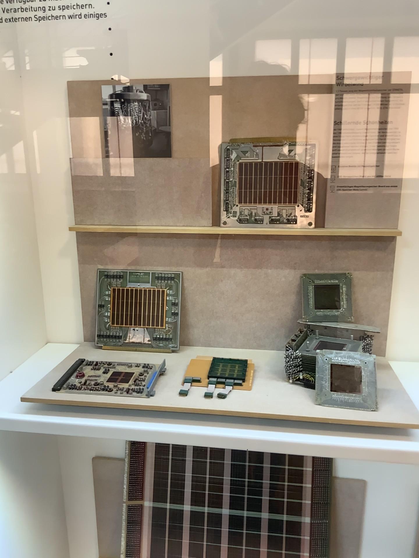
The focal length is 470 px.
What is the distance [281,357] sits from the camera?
101 cm

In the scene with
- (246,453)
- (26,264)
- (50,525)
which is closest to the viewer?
(26,264)

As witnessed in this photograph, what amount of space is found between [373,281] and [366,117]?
329mm

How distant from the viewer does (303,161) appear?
0.93 meters

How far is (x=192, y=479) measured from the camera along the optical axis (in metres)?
1.20

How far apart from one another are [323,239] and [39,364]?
0.68m

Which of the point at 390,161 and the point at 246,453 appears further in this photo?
the point at 246,453

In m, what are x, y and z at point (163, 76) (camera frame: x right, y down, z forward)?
(-0.10, -0.43, 1.01)

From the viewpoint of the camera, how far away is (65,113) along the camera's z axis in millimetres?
1096

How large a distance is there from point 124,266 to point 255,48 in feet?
1.72

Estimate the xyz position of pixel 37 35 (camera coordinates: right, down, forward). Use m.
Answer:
(-0.38, -0.53, 1.03)

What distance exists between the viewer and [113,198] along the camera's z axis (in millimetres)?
1056

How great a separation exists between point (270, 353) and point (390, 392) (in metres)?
0.27

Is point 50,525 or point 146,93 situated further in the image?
point 50,525

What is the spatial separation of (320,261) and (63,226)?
0.62 m

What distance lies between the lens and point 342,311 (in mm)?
946

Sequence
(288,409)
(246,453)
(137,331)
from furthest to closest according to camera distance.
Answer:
(246,453), (137,331), (288,409)

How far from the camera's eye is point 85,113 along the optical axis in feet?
3.41

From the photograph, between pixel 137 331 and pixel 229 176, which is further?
pixel 137 331

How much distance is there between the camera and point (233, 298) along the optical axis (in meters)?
1.03

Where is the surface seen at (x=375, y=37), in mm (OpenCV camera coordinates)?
(304, -430, 847)

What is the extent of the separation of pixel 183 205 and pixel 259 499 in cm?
76

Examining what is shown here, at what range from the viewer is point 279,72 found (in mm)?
996
